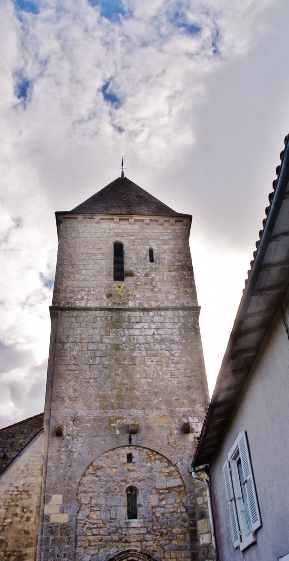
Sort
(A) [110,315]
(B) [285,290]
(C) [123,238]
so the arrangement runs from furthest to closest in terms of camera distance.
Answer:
1. (C) [123,238]
2. (A) [110,315]
3. (B) [285,290]

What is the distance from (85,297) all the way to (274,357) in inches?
314

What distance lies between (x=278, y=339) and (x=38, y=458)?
681 cm

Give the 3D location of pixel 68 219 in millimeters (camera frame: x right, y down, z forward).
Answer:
(-2330, -1876, 14117)

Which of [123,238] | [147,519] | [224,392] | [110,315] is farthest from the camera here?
[123,238]

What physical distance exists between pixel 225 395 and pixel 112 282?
704 cm

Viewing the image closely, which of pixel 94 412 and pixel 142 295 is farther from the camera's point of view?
pixel 142 295

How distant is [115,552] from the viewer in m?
8.52

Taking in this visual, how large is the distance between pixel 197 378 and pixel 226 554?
4.53 m

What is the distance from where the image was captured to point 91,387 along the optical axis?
10.5 metres

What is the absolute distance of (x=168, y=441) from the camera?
985 cm

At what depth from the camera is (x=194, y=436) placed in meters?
9.91

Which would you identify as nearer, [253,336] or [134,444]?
[253,336]

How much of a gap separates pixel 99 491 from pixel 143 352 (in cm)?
329

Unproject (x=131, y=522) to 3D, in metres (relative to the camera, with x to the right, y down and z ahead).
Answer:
(-0.25, 4.63, 8.85)

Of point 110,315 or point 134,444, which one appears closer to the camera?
point 134,444

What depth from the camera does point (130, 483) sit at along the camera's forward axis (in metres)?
9.31

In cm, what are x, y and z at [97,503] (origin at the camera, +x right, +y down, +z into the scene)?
(-91, 435, 901)

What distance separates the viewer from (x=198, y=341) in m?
11.4

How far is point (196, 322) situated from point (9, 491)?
5.72m

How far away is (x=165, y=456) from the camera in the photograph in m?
9.66

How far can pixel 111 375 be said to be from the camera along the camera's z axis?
10.7m

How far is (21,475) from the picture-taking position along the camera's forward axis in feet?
30.4
